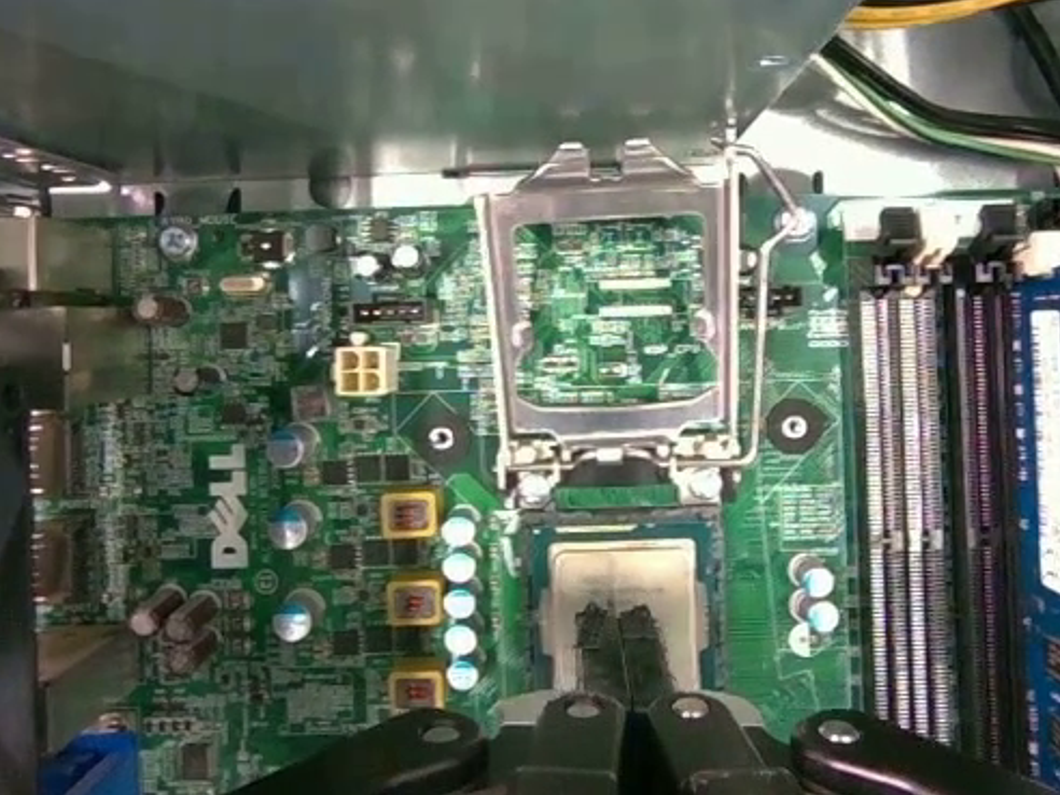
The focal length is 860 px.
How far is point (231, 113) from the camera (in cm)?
13.7
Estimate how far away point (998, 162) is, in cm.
18.9
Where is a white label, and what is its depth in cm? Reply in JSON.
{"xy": [1050, 337], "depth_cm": 16.2}
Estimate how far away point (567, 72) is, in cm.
12.1
